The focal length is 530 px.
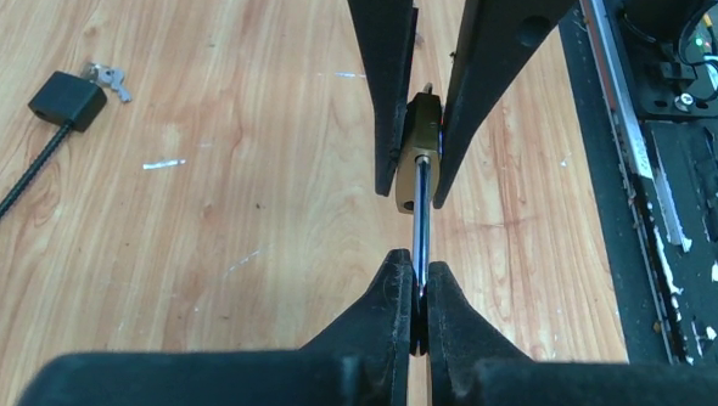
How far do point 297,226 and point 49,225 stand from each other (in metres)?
0.15

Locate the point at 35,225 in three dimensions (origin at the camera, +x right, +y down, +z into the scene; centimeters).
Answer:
(-19.4, 1.4, 34.1)

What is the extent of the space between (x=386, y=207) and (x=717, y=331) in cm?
22.8

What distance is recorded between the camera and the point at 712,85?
0.39 metres

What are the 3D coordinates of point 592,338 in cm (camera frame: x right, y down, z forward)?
(14.3, 8.3, 30.7)

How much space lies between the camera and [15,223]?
0.34m

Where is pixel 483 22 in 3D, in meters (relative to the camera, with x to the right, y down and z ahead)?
(0.029, -0.042, 0.120)

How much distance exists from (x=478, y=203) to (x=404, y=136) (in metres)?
0.20

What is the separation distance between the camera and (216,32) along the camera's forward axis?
1.378 ft

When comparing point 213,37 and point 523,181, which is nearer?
point 523,181

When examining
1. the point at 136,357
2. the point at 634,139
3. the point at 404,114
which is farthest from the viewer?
the point at 634,139

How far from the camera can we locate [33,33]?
16.33 inches

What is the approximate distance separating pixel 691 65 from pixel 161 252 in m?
0.42

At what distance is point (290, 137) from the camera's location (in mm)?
374

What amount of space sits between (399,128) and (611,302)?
235mm

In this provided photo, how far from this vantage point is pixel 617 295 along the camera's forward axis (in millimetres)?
340

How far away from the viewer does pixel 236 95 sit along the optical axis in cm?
39.2

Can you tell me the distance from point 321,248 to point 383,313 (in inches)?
9.34

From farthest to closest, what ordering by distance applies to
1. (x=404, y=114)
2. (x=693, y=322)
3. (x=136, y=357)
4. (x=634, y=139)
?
(x=634, y=139), (x=693, y=322), (x=404, y=114), (x=136, y=357)

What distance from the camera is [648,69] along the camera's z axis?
0.40 meters

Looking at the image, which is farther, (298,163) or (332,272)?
(298,163)

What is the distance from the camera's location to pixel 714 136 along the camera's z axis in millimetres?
377
